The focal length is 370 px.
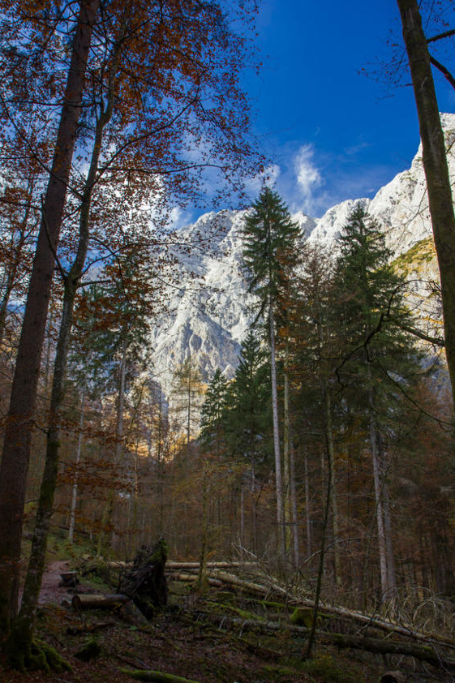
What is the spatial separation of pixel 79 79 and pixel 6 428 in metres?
5.35

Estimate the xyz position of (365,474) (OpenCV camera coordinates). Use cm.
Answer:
(618, 597, 1643)

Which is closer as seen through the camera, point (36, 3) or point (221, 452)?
point (36, 3)

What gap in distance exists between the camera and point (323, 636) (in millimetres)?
6058

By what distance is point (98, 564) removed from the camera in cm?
1048

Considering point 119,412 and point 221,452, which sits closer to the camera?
point 119,412

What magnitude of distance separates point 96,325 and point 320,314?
9.12 meters

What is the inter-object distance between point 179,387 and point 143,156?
23841mm

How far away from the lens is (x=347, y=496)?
53.6 ft

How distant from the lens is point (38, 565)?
3.76 m

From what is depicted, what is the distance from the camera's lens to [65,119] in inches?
229

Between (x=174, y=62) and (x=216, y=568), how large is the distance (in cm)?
1215

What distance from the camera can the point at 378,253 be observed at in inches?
632

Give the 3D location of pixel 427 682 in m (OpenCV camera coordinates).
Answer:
(2.75, 4.70, 5.03)

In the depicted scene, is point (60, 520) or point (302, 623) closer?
point (302, 623)

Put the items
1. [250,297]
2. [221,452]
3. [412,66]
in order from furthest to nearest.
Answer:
1. [221,452]
2. [250,297]
3. [412,66]

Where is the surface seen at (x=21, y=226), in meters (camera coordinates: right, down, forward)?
(-3.93, -2.19, 7.15)

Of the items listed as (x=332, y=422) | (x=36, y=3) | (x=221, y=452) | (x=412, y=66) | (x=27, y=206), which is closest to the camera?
(x=412, y=66)

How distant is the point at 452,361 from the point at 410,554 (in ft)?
72.4

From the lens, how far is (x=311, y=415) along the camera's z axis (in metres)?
16.9

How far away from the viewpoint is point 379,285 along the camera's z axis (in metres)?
15.1

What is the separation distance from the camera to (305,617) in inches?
265

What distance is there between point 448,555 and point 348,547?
13279 mm
